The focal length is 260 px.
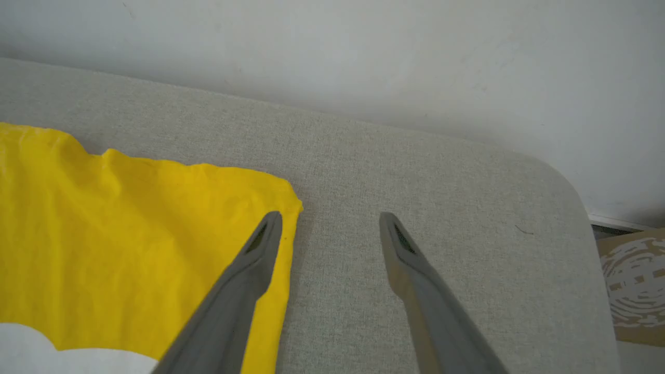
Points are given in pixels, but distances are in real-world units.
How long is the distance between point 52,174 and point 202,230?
12.6 centimetres

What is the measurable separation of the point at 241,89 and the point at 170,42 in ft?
0.34

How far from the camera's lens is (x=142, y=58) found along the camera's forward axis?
0.36 m

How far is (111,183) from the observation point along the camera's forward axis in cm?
18.7

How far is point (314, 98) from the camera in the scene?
1.251 feet

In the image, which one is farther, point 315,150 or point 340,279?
point 315,150

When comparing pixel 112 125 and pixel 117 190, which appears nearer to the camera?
pixel 117 190

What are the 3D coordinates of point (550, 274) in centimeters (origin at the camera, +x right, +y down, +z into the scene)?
(20.5, 8.4, 23.3)

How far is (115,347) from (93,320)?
0.077 ft

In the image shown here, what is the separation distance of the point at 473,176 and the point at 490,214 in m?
0.04

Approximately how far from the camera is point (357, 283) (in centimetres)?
19.7

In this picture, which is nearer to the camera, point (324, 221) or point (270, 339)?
point (270, 339)

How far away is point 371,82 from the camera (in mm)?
338

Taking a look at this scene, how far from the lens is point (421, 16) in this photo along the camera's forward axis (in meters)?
0.25

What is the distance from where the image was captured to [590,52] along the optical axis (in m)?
0.25

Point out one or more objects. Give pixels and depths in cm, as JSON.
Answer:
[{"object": "white wall", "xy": [363, 63], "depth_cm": 31.2}]

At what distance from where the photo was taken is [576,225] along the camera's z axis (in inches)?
10.47

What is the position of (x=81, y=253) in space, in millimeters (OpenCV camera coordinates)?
(-179, 49, 175)
